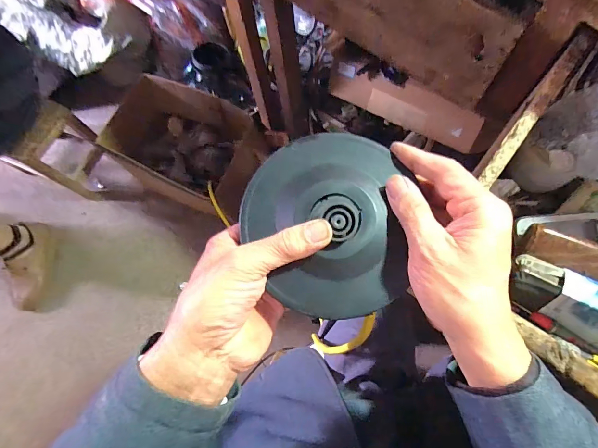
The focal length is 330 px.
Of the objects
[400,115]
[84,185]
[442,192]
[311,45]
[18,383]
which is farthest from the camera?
[84,185]

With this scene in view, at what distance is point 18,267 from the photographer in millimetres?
1017

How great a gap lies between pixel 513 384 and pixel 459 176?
0.14 m

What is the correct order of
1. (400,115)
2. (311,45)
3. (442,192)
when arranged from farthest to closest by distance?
(311,45)
(400,115)
(442,192)

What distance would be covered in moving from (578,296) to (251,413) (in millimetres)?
395

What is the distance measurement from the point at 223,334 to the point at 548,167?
1.200 ft

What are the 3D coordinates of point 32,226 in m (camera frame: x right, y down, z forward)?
(-0.739, 0.007, 1.019)

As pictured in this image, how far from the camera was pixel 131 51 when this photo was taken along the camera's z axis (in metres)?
1.09

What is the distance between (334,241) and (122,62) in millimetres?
1135

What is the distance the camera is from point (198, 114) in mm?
972

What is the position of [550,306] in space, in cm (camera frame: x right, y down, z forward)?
(23.7, 7.8, 29.1)

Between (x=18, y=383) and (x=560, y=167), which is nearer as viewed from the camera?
(x=560, y=167)

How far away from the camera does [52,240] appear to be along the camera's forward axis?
1042 millimetres

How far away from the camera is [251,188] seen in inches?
10.19

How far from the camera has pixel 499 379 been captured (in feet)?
0.64

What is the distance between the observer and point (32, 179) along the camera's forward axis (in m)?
1.20

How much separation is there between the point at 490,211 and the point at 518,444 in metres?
0.15

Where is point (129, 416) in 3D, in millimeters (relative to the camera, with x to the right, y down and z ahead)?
(-102, 118, 217)

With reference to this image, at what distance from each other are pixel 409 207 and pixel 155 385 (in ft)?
0.66

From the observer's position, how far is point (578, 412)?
0.645ft

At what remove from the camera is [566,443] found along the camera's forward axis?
0.615 ft

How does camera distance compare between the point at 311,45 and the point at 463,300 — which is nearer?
the point at 463,300

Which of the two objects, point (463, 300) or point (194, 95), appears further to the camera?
point (194, 95)
